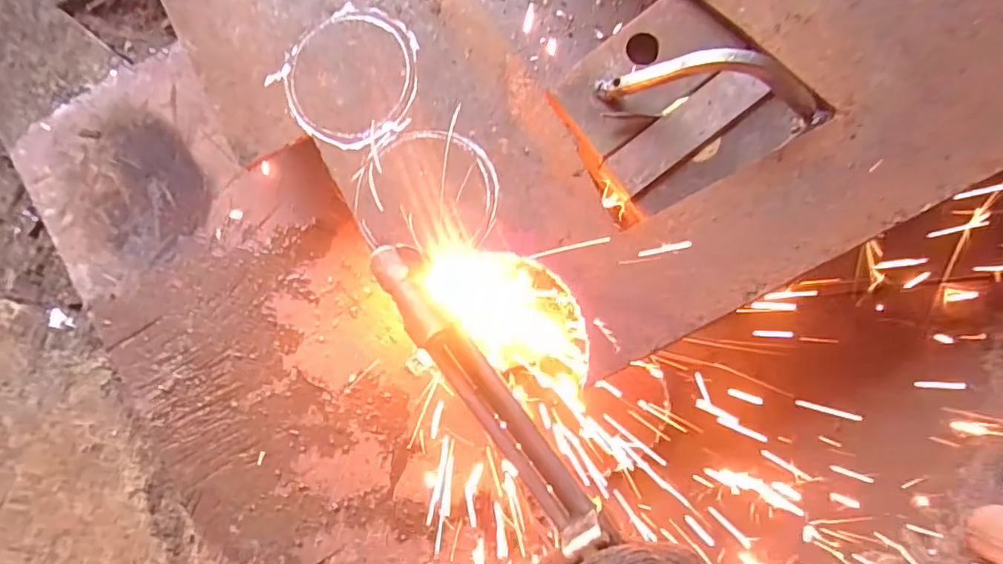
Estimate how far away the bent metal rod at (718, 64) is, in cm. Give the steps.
Edges: (594, 88), (828, 114)
True span ≈ 13.4 cm
Span in the image = sqrt((828 - 594)^2 + (114 - 88)^2) = 235 px
Focal length ≈ 580 px
Distance from the camera = focal length * true span / span in the image = 580 * 13.4 / 235 = 33.1 cm
